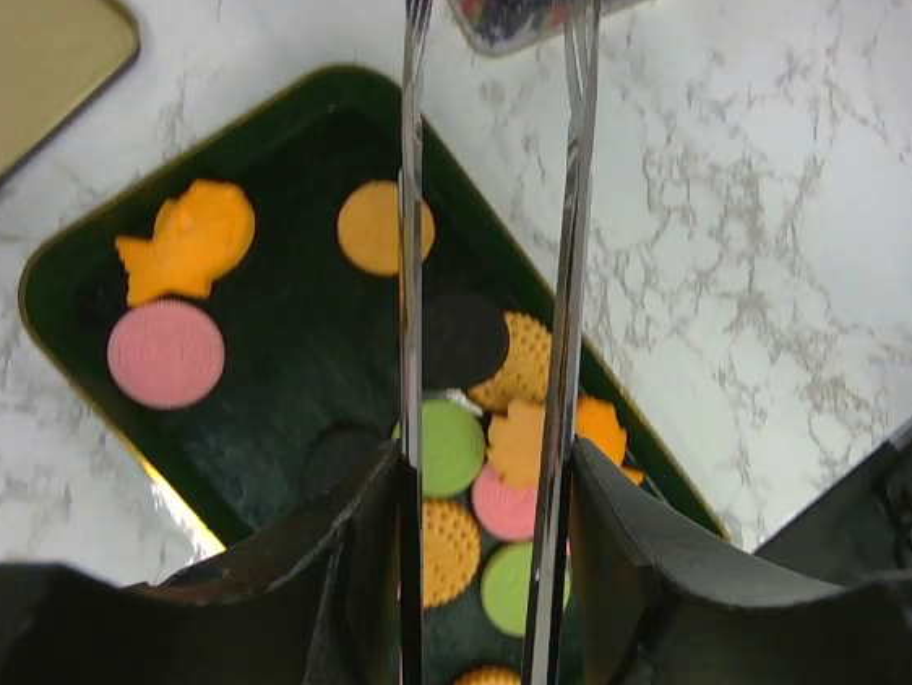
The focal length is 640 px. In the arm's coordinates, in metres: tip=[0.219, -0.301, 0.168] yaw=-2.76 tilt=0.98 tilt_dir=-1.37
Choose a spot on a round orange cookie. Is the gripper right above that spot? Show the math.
Round orange cookie: at (451, 531)
Where the gripper would land: (402, 440)
Offset right in the picture ~ 0.021 m
Offset up in the picture ~ -0.041 m
Picture right, in the arm's axes = (cos(yaw), sin(yaw)) = (cos(-2.76), sin(-2.76)) = (-0.928, -0.372)
Picture up, in the arm's axes = (-sin(yaw), cos(yaw)) = (0.372, -0.928)
Move = offset right * picture right + offset up * picture up = 0.021 * (-0.928, -0.372) + (-0.041) * (0.372, -0.928) = (-0.035, 0.030) m
Goal = tip + move = (0.219, -0.301) + (-0.035, 0.030) = (0.184, -0.271) m
Length of the move = sqrt((-0.035)**2 + 0.030**2) = 0.046 m
Lined up (within 0.02 m)? 0.046 >= 0.02, so no
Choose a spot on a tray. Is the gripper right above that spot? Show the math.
Tray: at (307, 323)
Where the gripper would land: (402, 440)
Offset right in the picture ~ -0.044 m
Offset up in the picture ~ 0.052 m
Picture right, in the arm's axes = (cos(yaw), sin(yaw)) = (cos(-2.76), sin(-2.76)) = (-0.928, -0.372)
Picture up, in the arm's axes = (-sin(yaw), cos(yaw)) = (0.372, -0.928)
Move = offset right * picture right + offset up * picture up = -0.044 * (-0.928, -0.372) + 0.052 * (0.372, -0.928) = (0.060, -0.032) m
Goal = tip + move = (0.219, -0.301) + (0.060, -0.032) = (0.279, -0.333) m
Length of the move = sqrt(0.060**2 + (-0.032)**2) = 0.068 m
Lined up (within 0.02 m)? 0.068 >= 0.02, so no
